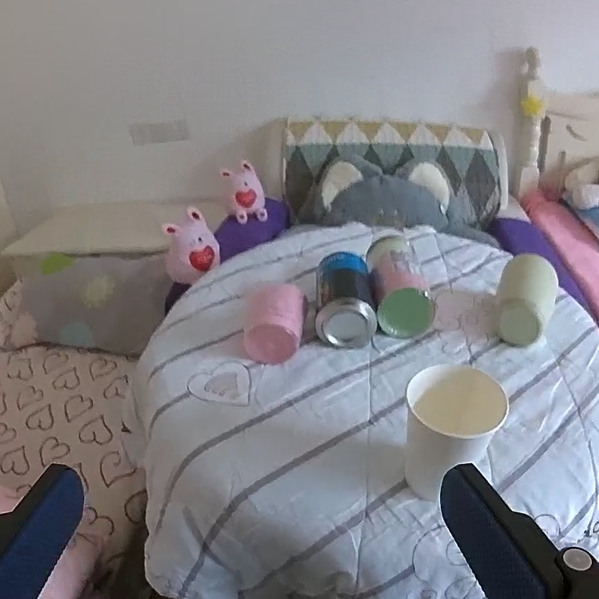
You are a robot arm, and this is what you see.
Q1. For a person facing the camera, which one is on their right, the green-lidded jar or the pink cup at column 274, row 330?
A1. the pink cup

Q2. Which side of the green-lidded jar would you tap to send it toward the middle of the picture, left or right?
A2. right

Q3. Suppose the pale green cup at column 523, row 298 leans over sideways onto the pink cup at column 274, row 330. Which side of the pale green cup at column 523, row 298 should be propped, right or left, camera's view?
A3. left

